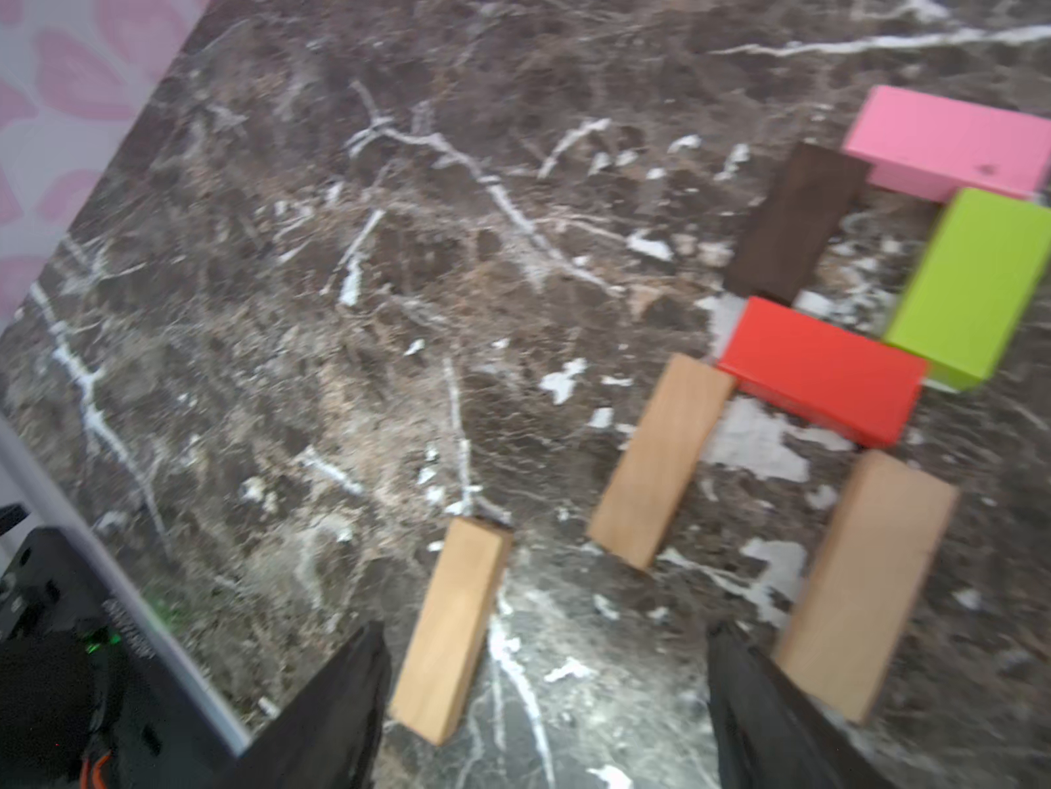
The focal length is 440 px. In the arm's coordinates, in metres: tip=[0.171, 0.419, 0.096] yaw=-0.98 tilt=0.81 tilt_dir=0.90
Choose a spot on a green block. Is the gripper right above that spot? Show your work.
Green block: pixel (993, 242)
Going straight down, the gripper lands at: (611, 600)
Gap right in the image: about 0.137 m
Gap up in the image: about 0.111 m
Image right, in the arm's axes = (cos(yaw), sin(yaw)) = (cos(-0.98), sin(-0.98)) = (0.557, -0.830)
Image up, in the arm's axes = (-sin(yaw), cos(yaw)) = (0.830, 0.557)
Move = gap right * image right + gap up * image up = 0.137 * (0.557, -0.830) + 0.111 * (0.830, 0.557) = (0.168, -0.052) m
Target = tip + move = (0.171, 0.419) + (0.168, -0.052) = (0.339, 0.367) m
Length of the move = sqrt(0.168^2 + (-0.052)^2) = 0.176 m
Lined up (within 0.02 m)? 0.176 >= 0.02, so no
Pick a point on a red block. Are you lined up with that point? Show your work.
Red block: pixel (840, 379)
Going straight down, the gripper lands at: (611, 600)
Gap right in the image: about 0.085 m
Gap up in the image: about 0.072 m
Image right, in the arm's axes = (cos(yaw), sin(yaw)) = (cos(-0.98), sin(-0.98)) = (0.557, -0.830)
Image up, in the arm's axes = (-sin(yaw), cos(yaw)) = (0.830, 0.557)
Move = gap right * image right + gap up * image up = 0.085 * (0.557, -0.830) + 0.072 * (0.830, 0.557) = (0.107, -0.030) m
Target = tip + move = (0.171, 0.419) + (0.107, -0.030) = (0.278, 0.389) m
Length of the move = sqrt(0.107^2 + (-0.030)^2) = 0.111 m
Lined up (within 0.02 m)? 0.111 >= 0.02, so no
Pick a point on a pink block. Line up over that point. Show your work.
Pink block: pixel (937, 143)
Going straight down, the gripper lands at: (611, 600)
Gap right in the image: about 0.129 m
Gap up in the image: about 0.151 m
Image right, in the arm's axes = (cos(yaw), sin(yaw)) = (cos(-0.98), sin(-0.98)) = (0.557, -0.830)
Image up, in the arm's axes = (-sin(yaw), cos(yaw)) = (0.830, 0.557)
Move = gap right * image right + gap up * image up = 0.129 * (0.557, -0.830) + 0.151 * (0.830, 0.557) = (0.197, -0.023) m
Target = tip + move = (0.171, 0.419) + (0.197, -0.023) = (0.368, 0.396) m
Length of the move = sqrt(0.197^2 + (-0.023)^2) = 0.198 m
Lined up to begin with (within 0.02 m)? 0.198 >= 0.02, so no
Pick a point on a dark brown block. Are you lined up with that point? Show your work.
Dark brown block: pixel (792, 225)
Going straight down, the gripper lands at: (611, 600)
Gap right in the image: about 0.078 m
Gap up in the image: about 0.128 m
Image right, in the arm's axes = (cos(yaw), sin(yaw)) = (cos(-0.98), sin(-0.98)) = (0.557, -0.830)
Image up, in the arm's axes = (-sin(yaw), cos(yaw)) = (0.830, 0.557)
Move = gap right * image right + gap up * image up = 0.078 * (0.557, -0.830) + 0.128 * (0.830, 0.557) = (0.150, 0.007) m
Target = tip + move = (0.171, 0.419) + (0.150, 0.007) = (0.321, 0.426) m
Length of the move = sqrt(0.150^2 + 0.007^2) = 0.150 m
Lined up (within 0.02 m)? 0.150 >= 0.02, so no
